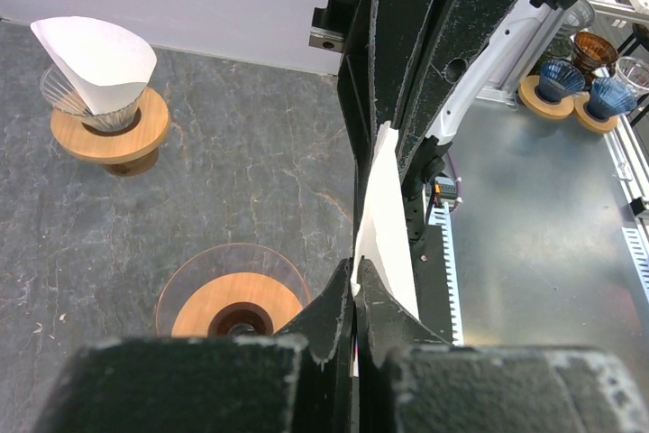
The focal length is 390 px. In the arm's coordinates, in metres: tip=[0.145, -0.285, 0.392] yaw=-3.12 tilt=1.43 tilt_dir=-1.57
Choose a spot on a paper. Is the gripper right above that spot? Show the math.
Paper: pixel (105, 59)
Spot straight below the gripper: (355, 266)
Error right in the image ≈ -0.224 m
Error up in the image ≈ 0.263 m
Image right, in the arm's axes = (cos(yaw), sin(yaw)) = (cos(-3.12), sin(-3.12)) = (-1.000, -0.022)
Image up, in the arm's axes = (-sin(yaw), cos(yaw)) = (0.022, -1.000)
Move = error right × image right + error up × image up = -0.224 × (-1.000, -0.022) + 0.263 × (0.022, -1.000) = (0.230, -0.258) m
New position = tip + move = (0.145, -0.285) + (0.230, -0.258) = (0.375, -0.543) m
Length of the move = √(0.230² + (-0.258)²) = 0.346 m
Lined up (within 0.02 m)? 0.346 ≥ 0.02, so no
